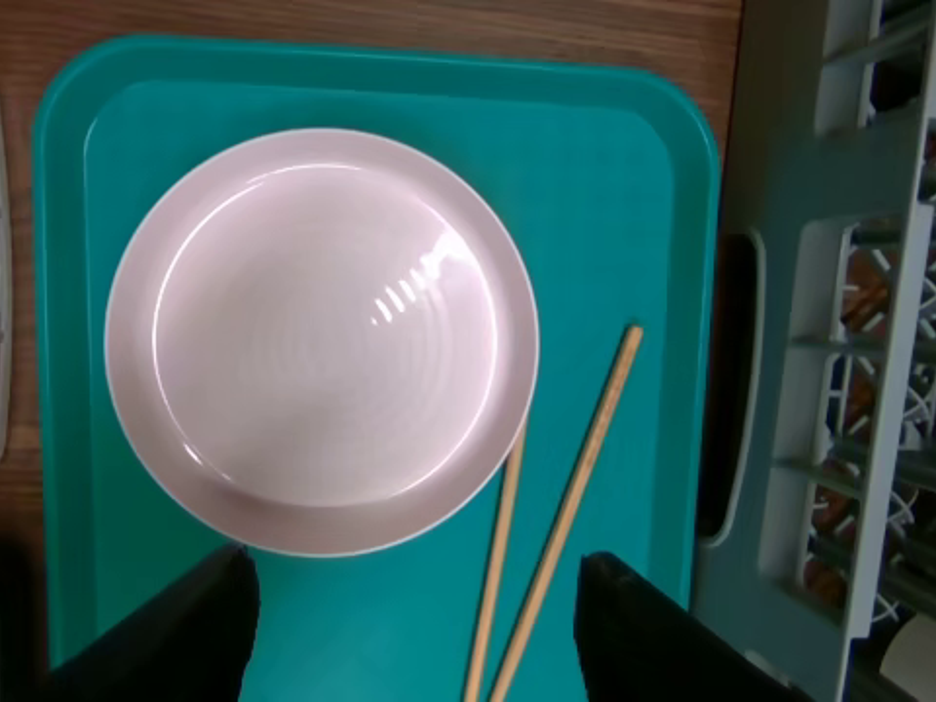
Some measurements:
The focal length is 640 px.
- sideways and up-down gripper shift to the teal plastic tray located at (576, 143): 3.0 inches right, then 1.1 inches up
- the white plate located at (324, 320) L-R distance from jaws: 1.7 inches left
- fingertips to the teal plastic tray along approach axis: 9.6 inches
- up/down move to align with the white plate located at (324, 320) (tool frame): 1.7 inches down
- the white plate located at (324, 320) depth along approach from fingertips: 7.6 inches
